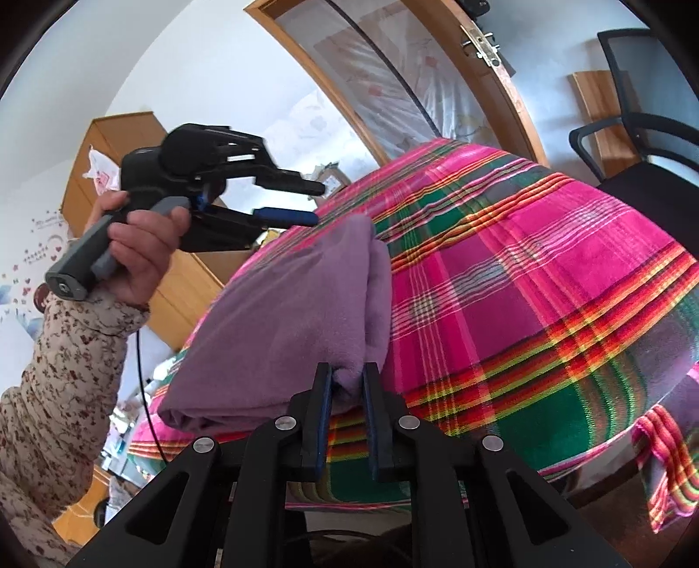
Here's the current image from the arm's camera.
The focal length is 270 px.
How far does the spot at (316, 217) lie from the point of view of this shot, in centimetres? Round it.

Roughly 25 centimetres from the viewpoint.

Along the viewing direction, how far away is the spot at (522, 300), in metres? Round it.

Close to 0.12 metres.

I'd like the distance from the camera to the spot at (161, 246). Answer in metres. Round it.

It's about 0.17 metres away.

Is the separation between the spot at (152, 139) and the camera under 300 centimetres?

yes

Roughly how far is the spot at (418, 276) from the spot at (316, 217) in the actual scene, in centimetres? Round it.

Estimated: 11 centimetres.

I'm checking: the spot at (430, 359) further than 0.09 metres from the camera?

yes

